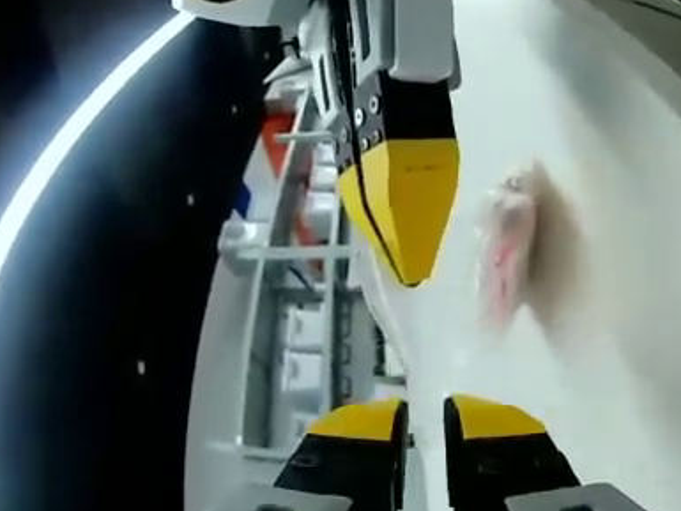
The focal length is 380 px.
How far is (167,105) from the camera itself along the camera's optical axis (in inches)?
118.61

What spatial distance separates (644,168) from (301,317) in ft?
8.463

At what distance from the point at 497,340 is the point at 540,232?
4.64 inches

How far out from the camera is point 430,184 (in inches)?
3.75

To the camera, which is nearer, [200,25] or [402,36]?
[402,36]

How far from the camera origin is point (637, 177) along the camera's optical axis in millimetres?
86

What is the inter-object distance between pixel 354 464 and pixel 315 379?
93.40 inches

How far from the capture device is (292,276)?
3.504 m

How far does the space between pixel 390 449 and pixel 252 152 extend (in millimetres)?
4948

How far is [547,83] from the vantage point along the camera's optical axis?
0.477 feet

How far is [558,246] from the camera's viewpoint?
15.1 cm

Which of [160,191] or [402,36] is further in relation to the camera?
[160,191]

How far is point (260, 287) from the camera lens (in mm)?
2935

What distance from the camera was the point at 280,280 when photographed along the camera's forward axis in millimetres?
3394

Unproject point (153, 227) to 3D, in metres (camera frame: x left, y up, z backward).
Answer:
(1.605, 0.210, -2.897)

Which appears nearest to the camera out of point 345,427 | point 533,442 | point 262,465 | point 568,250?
point 533,442

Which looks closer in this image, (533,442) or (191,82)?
(533,442)

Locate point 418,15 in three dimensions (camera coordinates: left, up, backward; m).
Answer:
(-0.018, 0.065, -0.085)

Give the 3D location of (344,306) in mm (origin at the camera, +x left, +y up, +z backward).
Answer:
(-24, -448, -3292)

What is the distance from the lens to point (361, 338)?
3127 mm

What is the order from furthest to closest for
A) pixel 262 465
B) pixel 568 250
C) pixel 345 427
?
1. pixel 262 465
2. pixel 568 250
3. pixel 345 427

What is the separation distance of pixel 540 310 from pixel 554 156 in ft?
0.268
